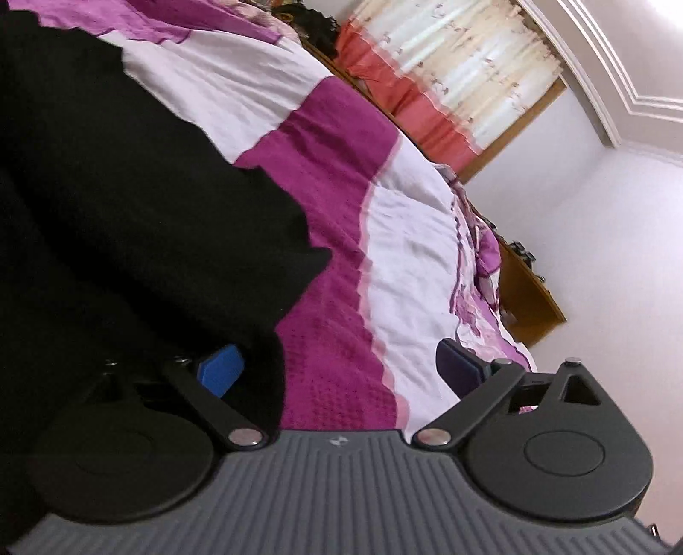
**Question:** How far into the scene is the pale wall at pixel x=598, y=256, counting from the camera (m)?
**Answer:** Approx. 1.868 m.

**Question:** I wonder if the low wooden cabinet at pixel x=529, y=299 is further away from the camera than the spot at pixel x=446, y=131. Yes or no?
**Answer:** No.

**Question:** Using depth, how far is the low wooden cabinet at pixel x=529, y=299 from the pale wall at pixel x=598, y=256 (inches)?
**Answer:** Approx. 27.4 in.

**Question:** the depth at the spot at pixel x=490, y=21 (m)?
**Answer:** Approx. 2.023 m.

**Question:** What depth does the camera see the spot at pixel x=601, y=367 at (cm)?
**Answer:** Approx. 138.4 cm.

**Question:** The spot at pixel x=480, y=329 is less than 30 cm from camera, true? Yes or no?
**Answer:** No.

